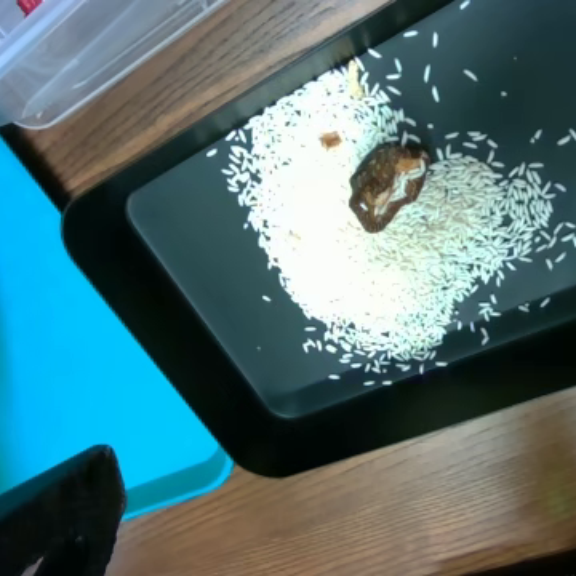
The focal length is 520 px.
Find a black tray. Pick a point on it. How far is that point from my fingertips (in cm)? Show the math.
Where the fingertips would meet: at (365, 476), depth ~ 9.5 cm
Black tray: at (292, 418), depth ~ 32.7 cm
Forward = object depth - fingertip depth = 32.7 - 9.5 = 23.2 cm
Right of the fingertips ~ -4.7 cm
Down from the fingertips ~ 4.9 cm
Straight-line distance = sqrt(forward**2 + right**2 + down**2) = sqrt(23.2**2 + (-4.7)**2 + 4.9**2) = 24.2 cm
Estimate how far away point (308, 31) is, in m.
0.230
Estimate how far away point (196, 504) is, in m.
0.386
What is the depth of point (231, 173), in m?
0.261
